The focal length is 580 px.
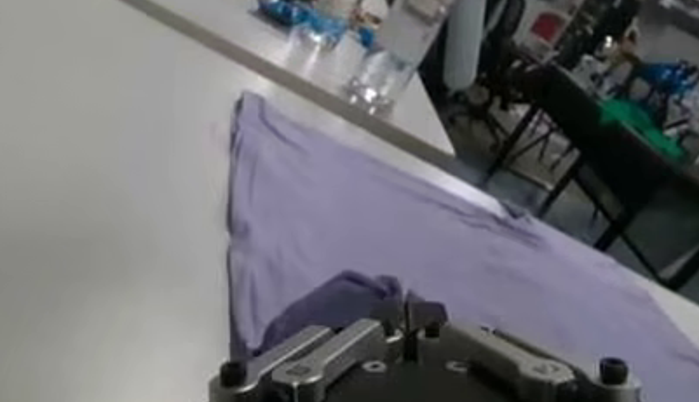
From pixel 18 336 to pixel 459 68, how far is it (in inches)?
87.40

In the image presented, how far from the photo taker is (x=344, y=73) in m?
0.78

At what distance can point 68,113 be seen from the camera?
0.38 meters

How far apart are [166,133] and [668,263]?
271.9 cm

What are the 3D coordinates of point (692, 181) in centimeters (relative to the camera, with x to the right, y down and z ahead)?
(137.8, -7.6, 224.0)

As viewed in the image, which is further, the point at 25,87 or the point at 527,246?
the point at 527,246

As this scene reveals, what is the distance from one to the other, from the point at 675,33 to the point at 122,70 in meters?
7.79

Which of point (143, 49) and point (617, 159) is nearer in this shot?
point (143, 49)

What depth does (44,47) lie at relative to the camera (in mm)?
428

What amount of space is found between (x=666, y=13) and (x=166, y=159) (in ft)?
25.63

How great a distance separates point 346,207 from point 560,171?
4.03 meters

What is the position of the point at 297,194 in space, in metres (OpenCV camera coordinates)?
(-0.040, -0.006, 0.448)

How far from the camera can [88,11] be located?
0.52m

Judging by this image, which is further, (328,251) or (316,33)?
(316,33)

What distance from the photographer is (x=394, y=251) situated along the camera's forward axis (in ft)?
1.50

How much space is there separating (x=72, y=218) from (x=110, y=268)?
0.04m

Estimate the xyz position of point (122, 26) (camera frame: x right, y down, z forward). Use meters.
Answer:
(-0.209, -0.161, 0.530)

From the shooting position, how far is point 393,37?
2.287ft

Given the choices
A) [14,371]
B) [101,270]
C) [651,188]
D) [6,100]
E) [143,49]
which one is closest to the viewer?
[14,371]

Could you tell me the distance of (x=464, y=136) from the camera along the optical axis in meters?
3.82

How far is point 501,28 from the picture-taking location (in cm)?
370.7

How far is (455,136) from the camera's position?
373.0 centimetres

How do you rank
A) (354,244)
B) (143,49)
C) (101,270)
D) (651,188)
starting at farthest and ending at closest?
(651,188), (143,49), (354,244), (101,270)
